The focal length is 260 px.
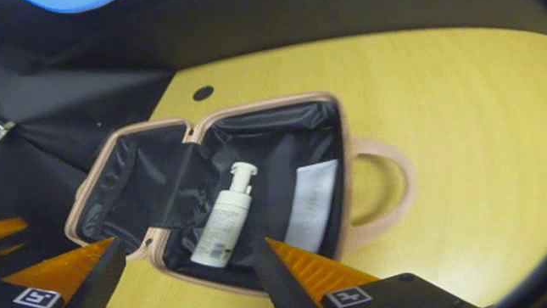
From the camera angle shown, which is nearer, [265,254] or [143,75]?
[265,254]

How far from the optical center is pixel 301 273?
0.355ft

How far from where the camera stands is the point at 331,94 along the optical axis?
0.324 m

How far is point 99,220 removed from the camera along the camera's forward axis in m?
0.332

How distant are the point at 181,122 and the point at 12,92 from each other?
0.371m

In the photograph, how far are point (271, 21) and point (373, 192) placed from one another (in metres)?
0.381

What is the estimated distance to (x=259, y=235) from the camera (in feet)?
1.041

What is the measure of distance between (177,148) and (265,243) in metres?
0.264

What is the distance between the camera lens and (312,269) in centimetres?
11.3

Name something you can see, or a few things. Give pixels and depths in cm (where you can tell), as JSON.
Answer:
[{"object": "metal clip", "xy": [2, 131], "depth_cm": 30.9}, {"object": "flat white packet", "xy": [312, 207], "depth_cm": 30.4}, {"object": "loop handle", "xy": [385, 185], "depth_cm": 30.4}, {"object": "yellow table", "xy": [468, 156]}, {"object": "pale pink suitcase", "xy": [231, 112], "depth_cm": 38.0}, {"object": "white pump bottle", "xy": [224, 215], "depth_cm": 31.6}]

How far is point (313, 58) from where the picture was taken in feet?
1.541

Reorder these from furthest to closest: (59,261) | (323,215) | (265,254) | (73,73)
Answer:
1. (73,73)
2. (323,215)
3. (265,254)
4. (59,261)

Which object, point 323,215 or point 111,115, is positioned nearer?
point 323,215

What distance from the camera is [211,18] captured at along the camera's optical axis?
1.368ft

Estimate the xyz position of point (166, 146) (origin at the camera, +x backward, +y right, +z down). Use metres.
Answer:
(-0.380, -0.167, -0.014)

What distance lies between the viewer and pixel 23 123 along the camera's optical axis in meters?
0.346

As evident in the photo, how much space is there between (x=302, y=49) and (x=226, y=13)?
0.563 ft

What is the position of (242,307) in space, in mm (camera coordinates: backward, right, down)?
(-260, -18, 212)
